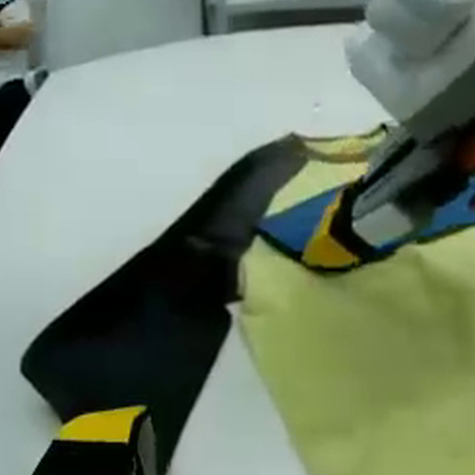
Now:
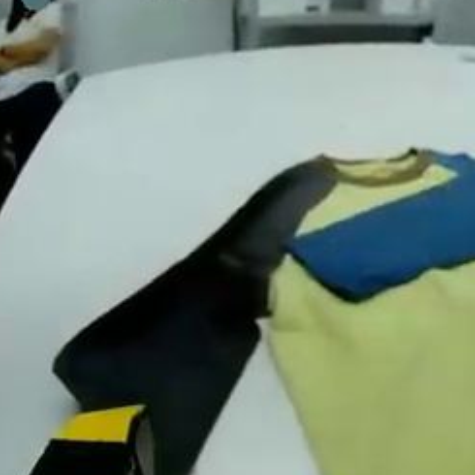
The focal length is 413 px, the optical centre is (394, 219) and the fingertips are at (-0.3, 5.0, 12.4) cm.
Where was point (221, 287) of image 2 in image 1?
[190, 272]
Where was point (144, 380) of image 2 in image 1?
[115, 372]
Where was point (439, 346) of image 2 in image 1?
[418, 324]
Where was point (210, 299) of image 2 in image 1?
[178, 284]
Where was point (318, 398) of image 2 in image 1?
[296, 383]
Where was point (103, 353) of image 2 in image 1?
[73, 346]
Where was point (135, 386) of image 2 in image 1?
[106, 379]
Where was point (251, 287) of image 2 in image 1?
[221, 270]
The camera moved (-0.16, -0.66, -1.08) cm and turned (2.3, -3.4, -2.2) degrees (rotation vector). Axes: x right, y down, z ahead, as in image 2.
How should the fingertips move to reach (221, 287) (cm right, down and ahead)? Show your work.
In image 1: (190, 272)
Lens distortion: too large to triangulate
Depth: about 26.8 cm
Right of the camera: about -12.1 cm
Down from the camera: about 4.8 cm
Offset = (right, down, depth) - fingertips = (-12.1, 4.8, 26.8) - (-0.3, 5.0, 12.4) = (-11.8, -0.2, 14.4) cm
Is that point where the fingertips would close? no
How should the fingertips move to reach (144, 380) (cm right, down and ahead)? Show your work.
In image 1: (115, 372)
Lens distortion: too large to triangulate
Depth: about 19.6 cm
Right of the camera: about -14.7 cm
Down from the camera: about 9.5 cm
Offset = (right, down, depth) - fingertips = (-14.7, 9.5, 19.6) - (-0.3, 5.0, 12.4) = (-14.4, 4.5, 7.2) cm
Is that point where the fingertips would close? no
